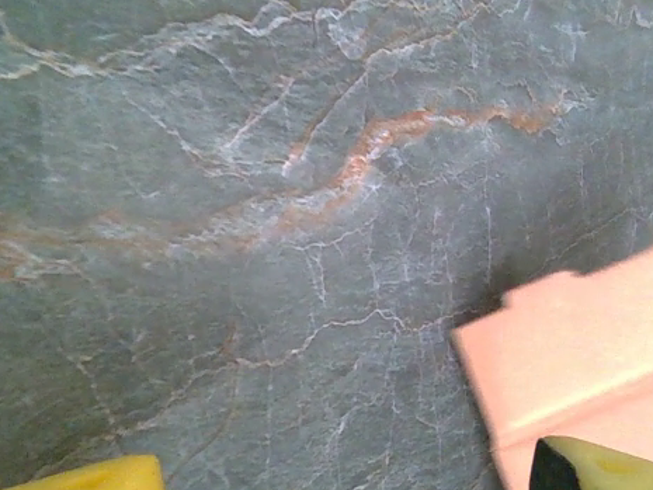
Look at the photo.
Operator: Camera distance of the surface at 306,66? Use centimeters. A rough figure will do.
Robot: 12 centimeters.
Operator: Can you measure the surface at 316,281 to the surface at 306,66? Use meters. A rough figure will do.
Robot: 0.05 meters.
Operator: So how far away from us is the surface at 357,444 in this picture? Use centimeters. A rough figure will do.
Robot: 14 centimeters.
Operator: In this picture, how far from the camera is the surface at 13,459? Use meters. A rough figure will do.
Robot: 0.09 meters.
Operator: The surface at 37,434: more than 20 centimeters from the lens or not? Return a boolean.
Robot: False
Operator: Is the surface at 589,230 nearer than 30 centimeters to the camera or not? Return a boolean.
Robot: True
